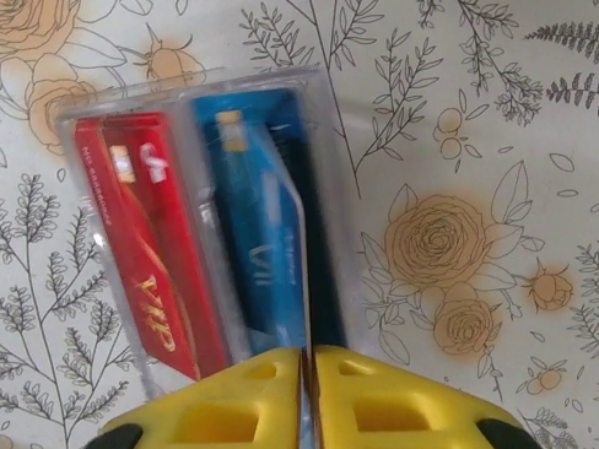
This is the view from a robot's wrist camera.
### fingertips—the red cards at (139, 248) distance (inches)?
It's 2.9 inches.

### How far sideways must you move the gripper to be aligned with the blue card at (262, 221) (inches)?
That's 0.4 inches left.

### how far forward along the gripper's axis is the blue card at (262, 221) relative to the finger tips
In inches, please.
1.3 inches more.

